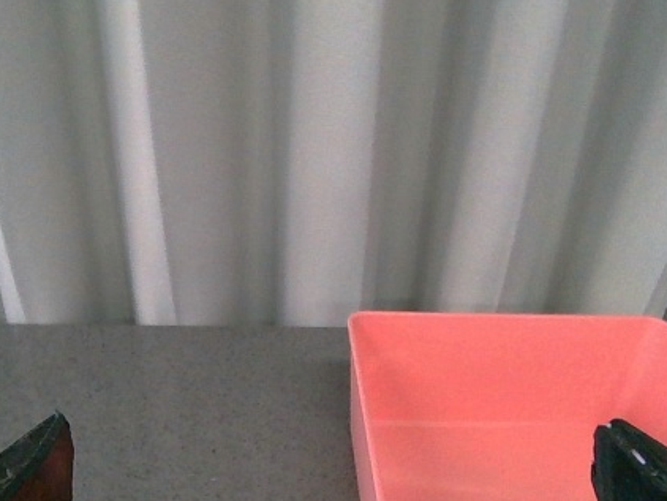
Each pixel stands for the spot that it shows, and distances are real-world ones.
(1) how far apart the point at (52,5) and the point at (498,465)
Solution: 537 mm.
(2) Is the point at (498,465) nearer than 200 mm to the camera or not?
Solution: No.
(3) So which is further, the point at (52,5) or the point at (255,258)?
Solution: The point at (255,258).
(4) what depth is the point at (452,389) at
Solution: 529 mm.
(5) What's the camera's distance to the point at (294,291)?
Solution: 676 mm.
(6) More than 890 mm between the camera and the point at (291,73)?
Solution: No.
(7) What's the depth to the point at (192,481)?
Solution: 459 mm.
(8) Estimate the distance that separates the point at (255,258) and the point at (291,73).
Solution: 201 mm.
